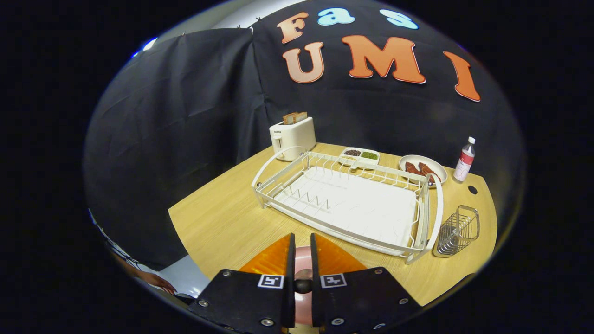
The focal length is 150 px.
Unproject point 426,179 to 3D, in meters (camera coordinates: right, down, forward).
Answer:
(0.308, 0.017, 0.280)

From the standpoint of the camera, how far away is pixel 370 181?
408 millimetres

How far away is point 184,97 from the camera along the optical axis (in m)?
0.544

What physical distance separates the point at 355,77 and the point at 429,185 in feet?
1.947

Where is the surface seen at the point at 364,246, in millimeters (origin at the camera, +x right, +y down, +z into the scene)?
(119, 156, 236)

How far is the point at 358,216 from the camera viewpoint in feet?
1.030

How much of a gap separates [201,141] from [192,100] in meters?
0.297

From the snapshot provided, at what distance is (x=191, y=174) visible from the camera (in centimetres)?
76.5

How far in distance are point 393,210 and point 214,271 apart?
0.441 metres

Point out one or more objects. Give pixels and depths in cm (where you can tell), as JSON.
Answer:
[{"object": "white dish rack", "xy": [348, 204], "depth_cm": 35.1}, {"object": "divided dish", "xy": [359, 157], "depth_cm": 54.8}, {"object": "white toaster", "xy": [293, 137], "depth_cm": 53.3}, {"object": "orange plate", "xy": [269, 260], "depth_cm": 8.9}, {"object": "pink spoon", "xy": [302, 264]}, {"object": "small bottle", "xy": [465, 160]}]

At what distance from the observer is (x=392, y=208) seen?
0.308 metres

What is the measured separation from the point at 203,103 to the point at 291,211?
2.772 feet

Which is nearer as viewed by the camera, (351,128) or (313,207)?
(313,207)

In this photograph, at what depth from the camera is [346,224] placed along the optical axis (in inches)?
11.82

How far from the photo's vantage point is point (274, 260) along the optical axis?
0.091 metres

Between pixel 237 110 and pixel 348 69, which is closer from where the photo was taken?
pixel 348 69

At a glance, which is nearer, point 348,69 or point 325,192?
point 325,192

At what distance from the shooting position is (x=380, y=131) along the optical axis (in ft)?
2.008
